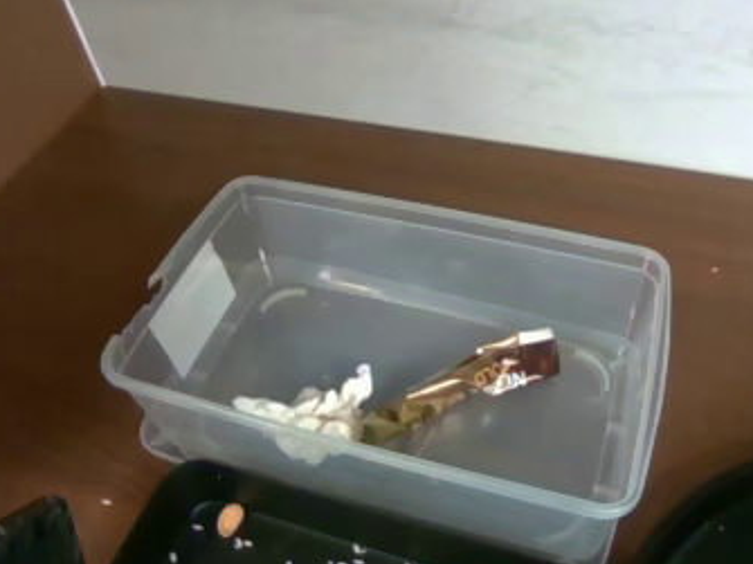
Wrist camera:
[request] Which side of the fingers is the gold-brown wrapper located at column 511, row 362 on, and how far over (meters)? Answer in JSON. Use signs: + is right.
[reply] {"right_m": 0.049}
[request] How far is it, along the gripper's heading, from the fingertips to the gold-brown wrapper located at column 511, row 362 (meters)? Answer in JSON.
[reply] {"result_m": 0.352}
